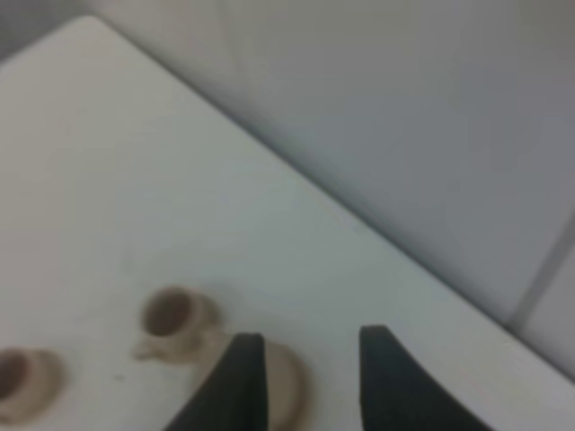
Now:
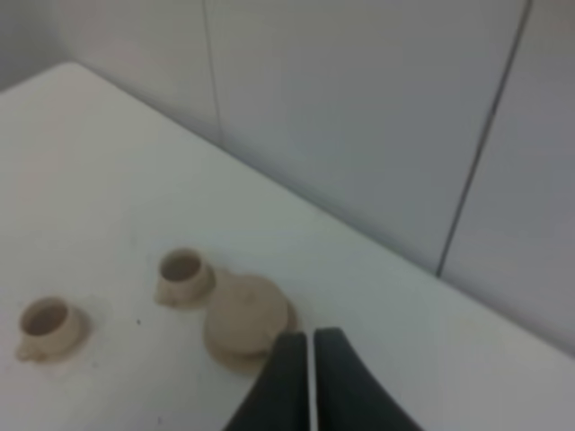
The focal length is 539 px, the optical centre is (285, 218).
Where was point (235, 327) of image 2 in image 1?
hidden
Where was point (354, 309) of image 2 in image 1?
hidden
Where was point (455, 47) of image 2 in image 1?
out of view
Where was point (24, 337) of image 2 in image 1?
out of view
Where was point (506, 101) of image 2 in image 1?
out of view
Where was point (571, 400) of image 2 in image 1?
out of view
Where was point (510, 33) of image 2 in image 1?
out of view
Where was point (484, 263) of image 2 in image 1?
out of view
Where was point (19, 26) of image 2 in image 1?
out of view
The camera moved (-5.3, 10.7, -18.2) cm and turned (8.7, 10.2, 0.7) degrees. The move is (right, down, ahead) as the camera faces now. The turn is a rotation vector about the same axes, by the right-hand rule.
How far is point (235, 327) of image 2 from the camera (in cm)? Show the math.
Match in image 1: hidden, so can't triangulate
Depth ≈ 58.4 cm
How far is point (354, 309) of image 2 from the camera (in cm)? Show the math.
Match in image 1: hidden, so can't triangulate
Depth ≈ 63.6 cm
